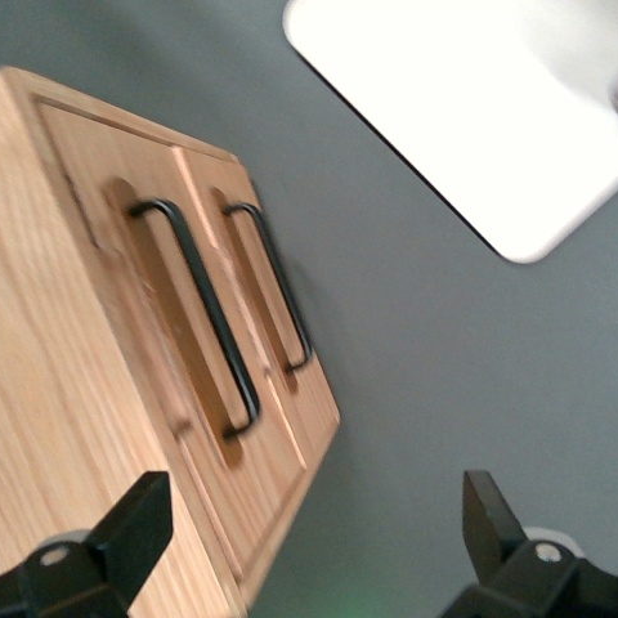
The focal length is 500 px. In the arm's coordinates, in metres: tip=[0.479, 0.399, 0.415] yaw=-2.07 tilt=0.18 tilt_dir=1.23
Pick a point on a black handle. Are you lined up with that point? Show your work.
Black handle: pixel (166, 206)
Where the gripper would land: (402, 296)
Gap right in the picture: about -0.130 m
Gap up in the picture: about 0.096 m
Picture right, in the arm's axes = (cos(yaw), sin(yaw)) = (cos(-2.07), sin(-2.07)) = (-0.479, -0.878)
Picture up, in the arm's axes = (-sin(yaw), cos(yaw)) = (0.878, -0.479)
Move = gap right * picture right + gap up * picture up = -0.130 * (-0.479, -0.878) + 0.096 * (0.878, -0.479) = (0.147, 0.068) m
Goal = tip + move = (0.479, 0.399) + (0.147, 0.068) = (0.626, 0.467) m
Distance to move = sqrt(0.147^2 + 0.068^2) = 0.162 m
Lined up (within 0.02 m)? 0.162 >= 0.02, so no
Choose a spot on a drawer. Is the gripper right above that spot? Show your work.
Drawer: pixel (247, 473)
Where the gripper would land: (402, 296)
Gap right in the picture: about -0.094 m
Gap up in the picture: about -0.093 m
Picture right, in the arm's axes = (cos(yaw), sin(yaw)) = (cos(-2.07), sin(-2.07)) = (-0.479, -0.878)
Picture up, in the arm's axes = (-sin(yaw), cos(yaw)) = (0.878, -0.479)
Move = gap right * picture right + gap up * picture up = -0.094 * (-0.479, -0.878) + (-0.093) * (0.878, -0.479) = (-0.037, 0.127) m
Goal = tip + move = (0.479, 0.399) + (-0.037, 0.127) = (0.442, 0.526) m
Distance to move = sqrt((-0.037)^2 + 0.127^2) = 0.132 m
Lined up (within 0.02 m)? 0.132 >= 0.02, so no
